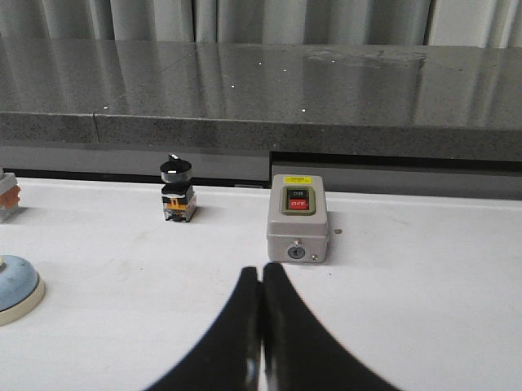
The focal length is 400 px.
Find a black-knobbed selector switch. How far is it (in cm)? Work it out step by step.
Pixel: (177, 200)
Edges: (175, 154), (180, 221)
Span in the image = sqrt((180 - 175)**2 + (221 - 154)**2) = 67 px
Physical span ~ 7.8 cm
Distance = focal length * physical span / span in the image = 400 * 7.8 / 67 = 46.6 cm
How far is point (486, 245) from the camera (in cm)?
42.7
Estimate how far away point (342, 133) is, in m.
0.482
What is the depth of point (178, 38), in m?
1.081
